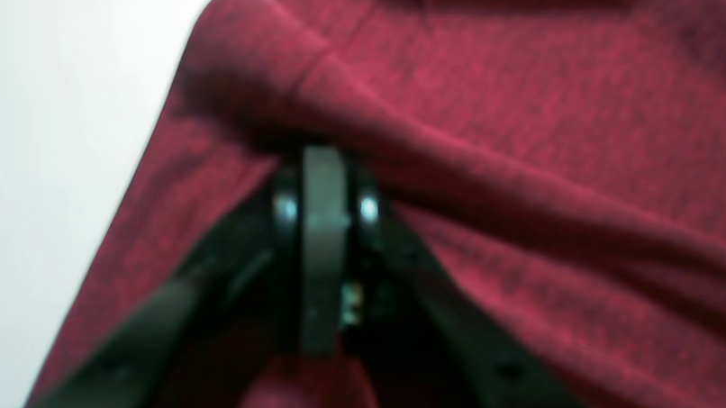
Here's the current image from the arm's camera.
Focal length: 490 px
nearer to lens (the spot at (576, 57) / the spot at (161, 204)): The spot at (161, 204)
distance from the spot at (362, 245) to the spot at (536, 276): 6.1 centimeters
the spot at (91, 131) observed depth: 11.4 centimeters
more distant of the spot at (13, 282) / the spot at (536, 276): The spot at (536, 276)
